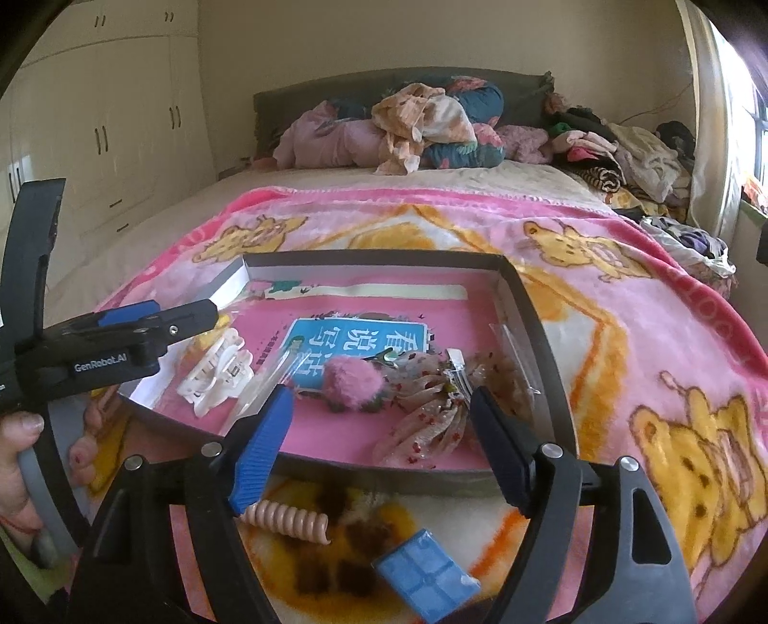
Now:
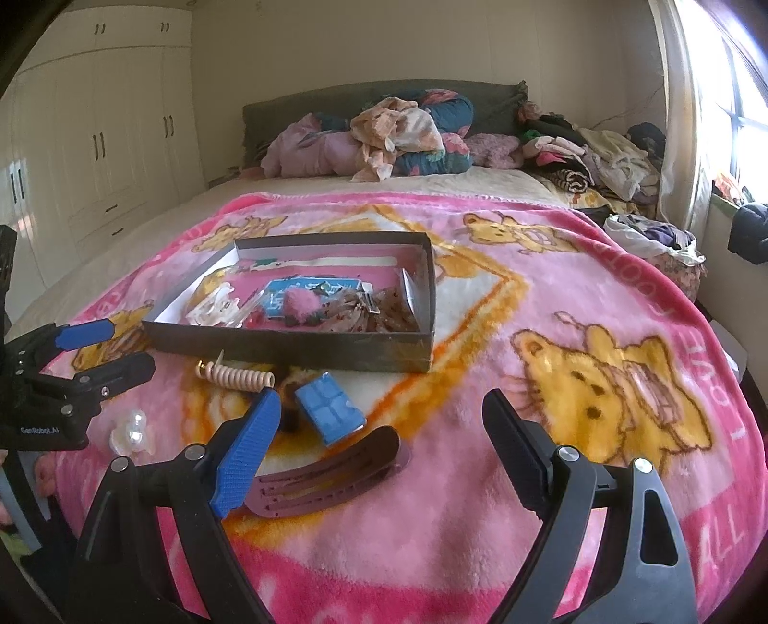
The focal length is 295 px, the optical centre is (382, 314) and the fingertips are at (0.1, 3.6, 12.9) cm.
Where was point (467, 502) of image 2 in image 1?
out of view
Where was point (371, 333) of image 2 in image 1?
[491, 469]
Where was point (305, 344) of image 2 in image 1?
[378, 474]
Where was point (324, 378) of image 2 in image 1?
[421, 542]
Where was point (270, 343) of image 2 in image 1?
[324, 470]
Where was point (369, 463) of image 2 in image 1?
out of view
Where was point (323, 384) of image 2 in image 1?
[421, 553]
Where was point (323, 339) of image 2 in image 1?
[413, 475]
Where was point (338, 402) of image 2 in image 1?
[447, 578]
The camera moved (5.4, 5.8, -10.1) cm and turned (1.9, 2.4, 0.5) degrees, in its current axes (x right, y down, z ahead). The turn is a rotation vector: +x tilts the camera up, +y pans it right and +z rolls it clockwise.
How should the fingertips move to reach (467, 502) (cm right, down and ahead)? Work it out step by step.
Same point in image 1: out of view, so can't triangulate
Depth ≈ 14.0 cm
Right of the camera ≈ 4.9 cm
Down from the camera ≈ 10.9 cm
From the fingertips = (right, down, depth) − fingertips = (4.9, 10.9, 14.0) − (0.1, 3.6, 12.9) = (4.8, 7.3, 1.1) cm
Between the fingers? no
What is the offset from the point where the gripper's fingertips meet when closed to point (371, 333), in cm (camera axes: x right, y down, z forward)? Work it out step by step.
Same point in image 1: (491, 469)
Lens distortion: too large to triangulate
Depth ≈ 20.9 cm
Right of the camera = (x − centre x) × depth / focal length = (371 − 382) × 20.9 / 295 = -0.8 cm
Down from the camera = (y − centre y) × depth / focal length = (333 − 314) × 20.9 / 295 = 1.3 cm
From the fingertips = (right, down, depth) − fingertips = (-0.8, 1.3, 20.9) − (0.1, 3.6, 12.9) = (-0.9, -2.3, 8.0) cm
Between the fingers? no
